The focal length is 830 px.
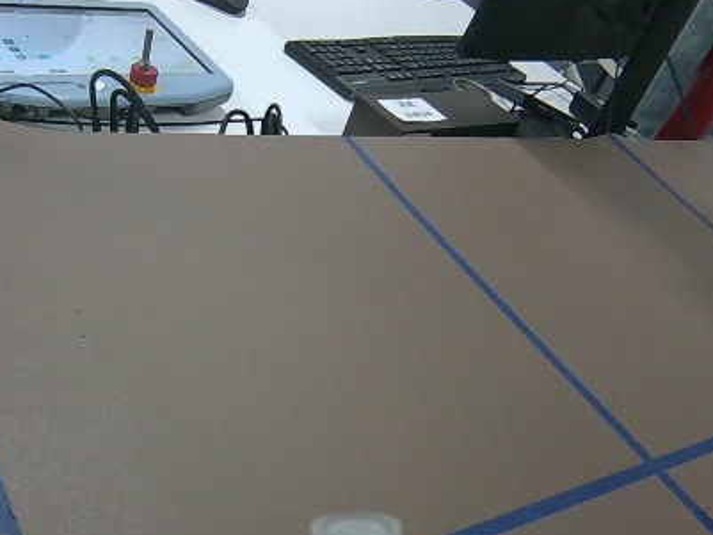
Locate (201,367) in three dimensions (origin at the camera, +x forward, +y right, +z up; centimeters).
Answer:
(46.8, -8.9, -5.7)

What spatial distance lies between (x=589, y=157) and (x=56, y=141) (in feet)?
1.96

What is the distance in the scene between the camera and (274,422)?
454mm

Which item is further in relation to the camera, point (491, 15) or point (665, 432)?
point (491, 15)

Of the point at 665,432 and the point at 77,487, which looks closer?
the point at 77,487

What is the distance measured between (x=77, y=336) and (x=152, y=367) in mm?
45

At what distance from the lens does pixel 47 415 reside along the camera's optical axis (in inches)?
15.78

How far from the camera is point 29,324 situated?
1.458ft

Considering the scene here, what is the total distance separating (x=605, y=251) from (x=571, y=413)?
0.849ft

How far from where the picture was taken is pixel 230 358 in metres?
0.48

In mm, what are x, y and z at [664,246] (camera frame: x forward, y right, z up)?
(835, 300, 20)

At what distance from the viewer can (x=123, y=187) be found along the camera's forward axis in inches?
22.91

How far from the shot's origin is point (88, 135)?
619 millimetres

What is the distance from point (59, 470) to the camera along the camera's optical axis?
37.8 cm

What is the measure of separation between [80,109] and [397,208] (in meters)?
0.34

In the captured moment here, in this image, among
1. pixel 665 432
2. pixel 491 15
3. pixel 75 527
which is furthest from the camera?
pixel 491 15

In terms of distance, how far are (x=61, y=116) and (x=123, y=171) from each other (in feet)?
0.83

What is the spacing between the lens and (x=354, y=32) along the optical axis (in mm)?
1338

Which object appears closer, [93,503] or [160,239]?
[93,503]

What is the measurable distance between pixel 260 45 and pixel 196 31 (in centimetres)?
9.2

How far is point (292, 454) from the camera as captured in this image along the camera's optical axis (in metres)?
0.44

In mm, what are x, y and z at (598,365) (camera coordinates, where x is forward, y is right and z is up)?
(620, 178, -73)

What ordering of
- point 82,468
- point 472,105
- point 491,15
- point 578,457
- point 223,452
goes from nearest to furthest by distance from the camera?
1. point 82,468
2. point 223,452
3. point 578,457
4. point 491,15
5. point 472,105
